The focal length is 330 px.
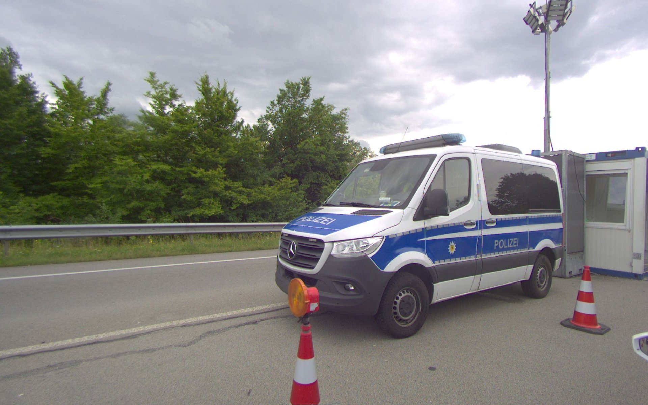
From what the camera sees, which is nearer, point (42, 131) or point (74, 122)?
point (74, 122)

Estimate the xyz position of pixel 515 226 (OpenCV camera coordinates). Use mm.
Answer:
(2879, 313, 5049)

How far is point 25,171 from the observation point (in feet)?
44.7

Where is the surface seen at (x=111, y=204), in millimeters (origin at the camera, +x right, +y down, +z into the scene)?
(-8510, -40, 13184)

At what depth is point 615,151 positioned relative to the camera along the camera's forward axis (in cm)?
764

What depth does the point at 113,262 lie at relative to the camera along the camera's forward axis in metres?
7.42

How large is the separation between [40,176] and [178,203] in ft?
17.9

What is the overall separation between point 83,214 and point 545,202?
15544mm

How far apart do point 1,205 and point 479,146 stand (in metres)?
16.1

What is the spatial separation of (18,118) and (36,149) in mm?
1603

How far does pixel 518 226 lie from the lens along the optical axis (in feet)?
16.8

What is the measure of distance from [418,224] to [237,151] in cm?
1563

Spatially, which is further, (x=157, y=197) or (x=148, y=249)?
(x=157, y=197)

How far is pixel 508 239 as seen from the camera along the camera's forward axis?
4854 millimetres

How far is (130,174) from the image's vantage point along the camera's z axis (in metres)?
13.1

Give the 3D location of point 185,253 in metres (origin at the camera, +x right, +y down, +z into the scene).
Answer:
(-3.69, 1.23, 8.66)

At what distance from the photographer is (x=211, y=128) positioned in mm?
15845

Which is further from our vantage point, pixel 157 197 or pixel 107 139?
pixel 157 197

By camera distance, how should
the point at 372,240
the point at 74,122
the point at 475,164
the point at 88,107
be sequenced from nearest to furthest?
the point at 372,240, the point at 475,164, the point at 74,122, the point at 88,107

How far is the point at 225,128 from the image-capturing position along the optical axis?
55.4ft

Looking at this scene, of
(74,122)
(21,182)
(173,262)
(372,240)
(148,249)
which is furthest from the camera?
(21,182)

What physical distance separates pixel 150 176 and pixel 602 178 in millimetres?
19153

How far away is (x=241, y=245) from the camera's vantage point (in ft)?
33.5
